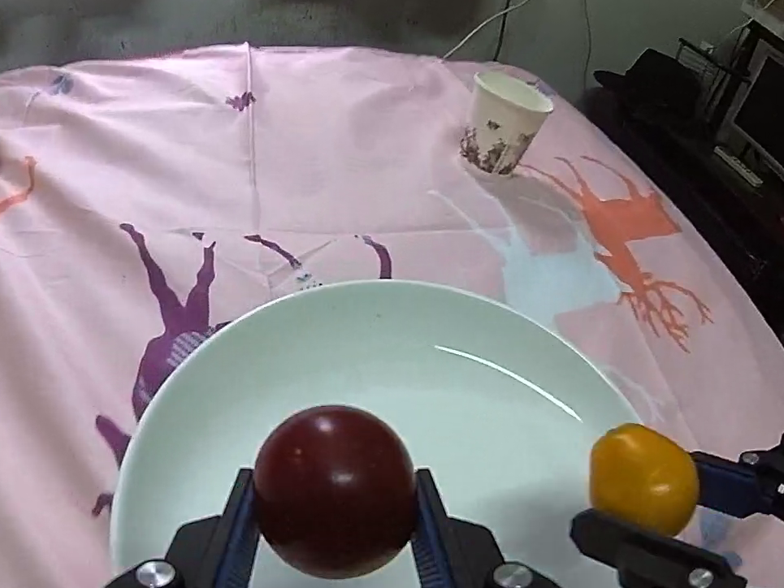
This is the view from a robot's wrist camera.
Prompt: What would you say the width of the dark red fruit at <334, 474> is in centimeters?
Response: ~3.5 centimetres

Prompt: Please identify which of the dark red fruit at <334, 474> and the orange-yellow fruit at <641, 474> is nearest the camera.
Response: The dark red fruit

